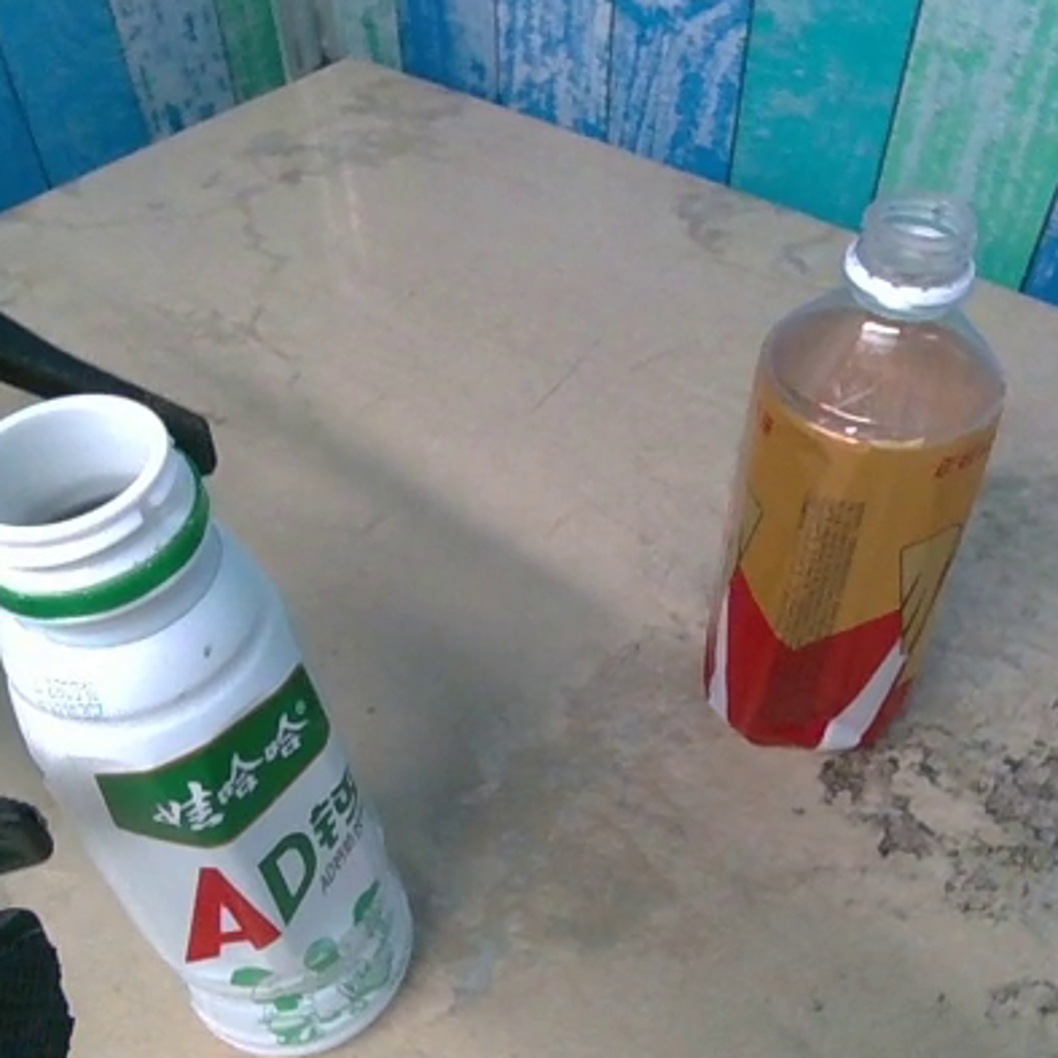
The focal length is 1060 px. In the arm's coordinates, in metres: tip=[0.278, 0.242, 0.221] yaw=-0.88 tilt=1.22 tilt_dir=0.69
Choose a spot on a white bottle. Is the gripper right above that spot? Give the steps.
White bottle: pixel (170, 715)
Where the gripper would land: below the image
Offset right in the image ≈ -0.072 m
Offset up in the image ≈ 0.071 m
Image right, in the arm's axes = (cos(yaw), sin(yaw)) = (cos(-0.88), sin(-0.88)) = (0.637, -0.771)
Image up, in the arm's axes = (-sin(yaw), cos(yaw)) = (0.771, 0.637)
Move = offset right × image right + offset up × image up = -0.072 × (0.637, -0.771) + 0.071 × (0.771, 0.637) = (0.009, 0.101) m
Goal = tip + move = (0.278, 0.242) + (0.009, 0.101) = (0.287, 0.343) m
Length of the move = √(0.009² + 0.101²) = 0.101 m
Lined up (within 0.02 m)? 0.101 ≥ 0.02, so no
